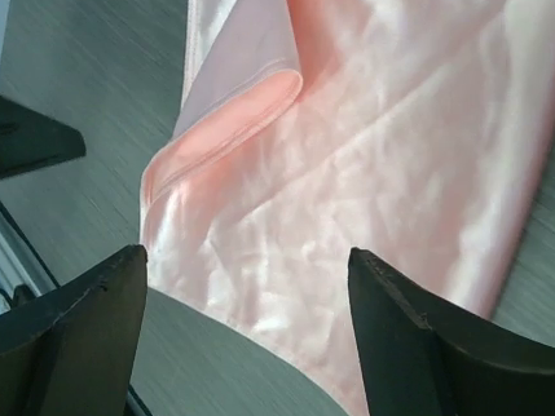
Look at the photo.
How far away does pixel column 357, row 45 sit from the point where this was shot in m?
0.266 m

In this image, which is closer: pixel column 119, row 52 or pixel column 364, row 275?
pixel column 364, row 275

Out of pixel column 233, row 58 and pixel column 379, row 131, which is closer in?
pixel column 379, row 131

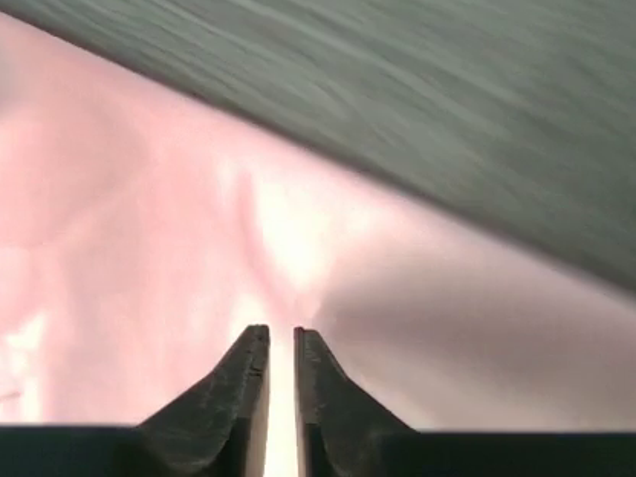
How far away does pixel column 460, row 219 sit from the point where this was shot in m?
0.131 m

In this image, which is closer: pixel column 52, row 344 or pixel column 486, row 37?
pixel column 486, row 37

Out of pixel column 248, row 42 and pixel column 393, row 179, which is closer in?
pixel column 393, row 179

